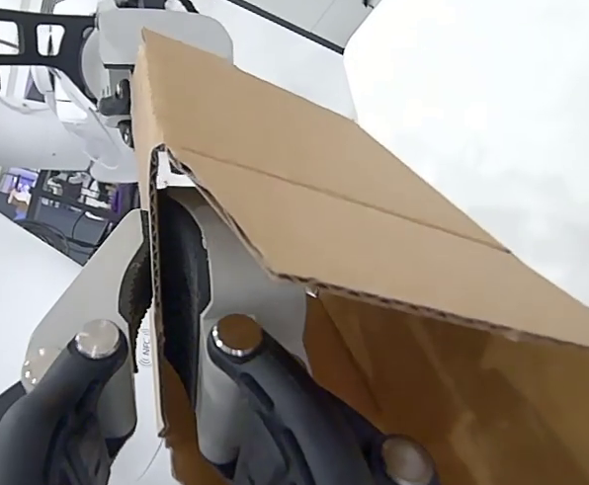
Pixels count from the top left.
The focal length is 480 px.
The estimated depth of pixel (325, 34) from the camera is 104.8 cm.
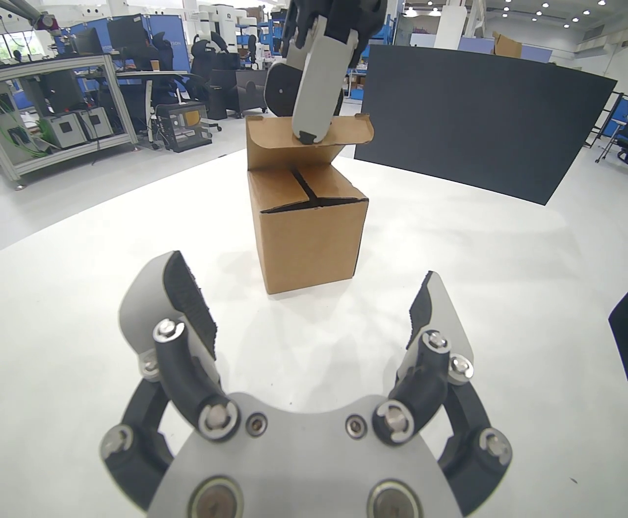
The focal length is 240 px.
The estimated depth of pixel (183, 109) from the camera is 253.5 cm.
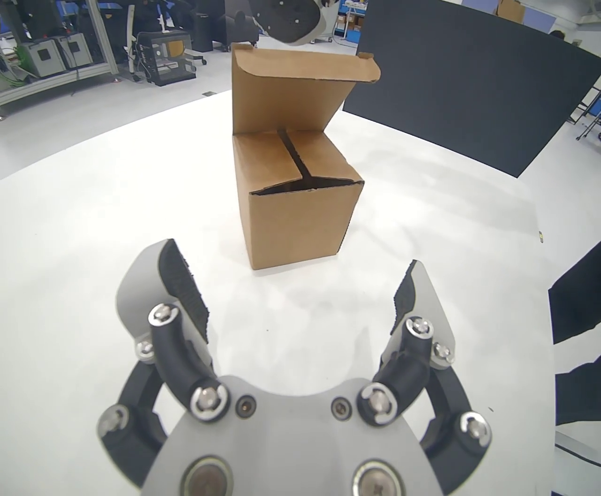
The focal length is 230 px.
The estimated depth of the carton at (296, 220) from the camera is 16.5 cm.
